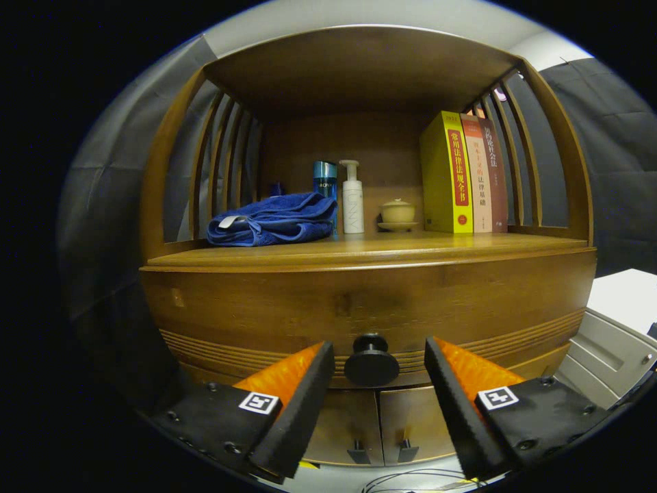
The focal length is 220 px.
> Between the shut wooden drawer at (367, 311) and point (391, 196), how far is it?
17.5 in.
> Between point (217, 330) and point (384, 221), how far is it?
16.5 in.
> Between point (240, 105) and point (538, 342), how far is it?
31.4 in.
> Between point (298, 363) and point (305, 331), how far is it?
2.7 in.
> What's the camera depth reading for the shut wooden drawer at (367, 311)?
6.7 in.
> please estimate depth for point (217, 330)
7.8 in.
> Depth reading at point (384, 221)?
19.3 in.
